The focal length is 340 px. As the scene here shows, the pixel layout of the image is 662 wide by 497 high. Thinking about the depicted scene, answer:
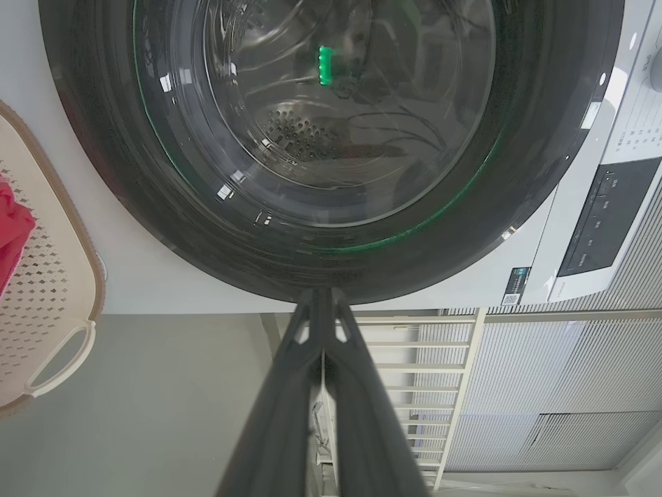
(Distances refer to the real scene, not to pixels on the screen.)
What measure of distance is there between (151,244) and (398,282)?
318mm

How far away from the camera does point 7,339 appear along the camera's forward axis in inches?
15.98

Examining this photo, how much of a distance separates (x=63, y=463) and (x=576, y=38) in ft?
2.947

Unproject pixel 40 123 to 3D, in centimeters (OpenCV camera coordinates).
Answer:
(-33.9, -14.7, 37.9)

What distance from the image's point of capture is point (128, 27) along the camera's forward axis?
0.313 metres

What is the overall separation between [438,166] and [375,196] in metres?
0.079

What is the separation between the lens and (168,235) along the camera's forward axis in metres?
0.397

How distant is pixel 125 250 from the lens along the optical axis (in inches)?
17.20

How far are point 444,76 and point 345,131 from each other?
11.6 centimetres

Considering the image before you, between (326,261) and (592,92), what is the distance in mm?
312

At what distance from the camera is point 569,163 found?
32.4cm

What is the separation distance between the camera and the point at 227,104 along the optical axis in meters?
0.378

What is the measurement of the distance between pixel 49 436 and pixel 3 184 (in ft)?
1.377

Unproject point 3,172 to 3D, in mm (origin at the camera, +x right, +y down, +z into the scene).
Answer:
(-375, -88, 366)

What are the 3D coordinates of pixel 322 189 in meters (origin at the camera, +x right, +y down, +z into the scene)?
(-0.011, -0.074, 0.428)

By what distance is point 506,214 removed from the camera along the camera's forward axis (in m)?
0.364

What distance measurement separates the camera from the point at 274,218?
1.420 feet

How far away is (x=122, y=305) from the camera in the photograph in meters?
0.472
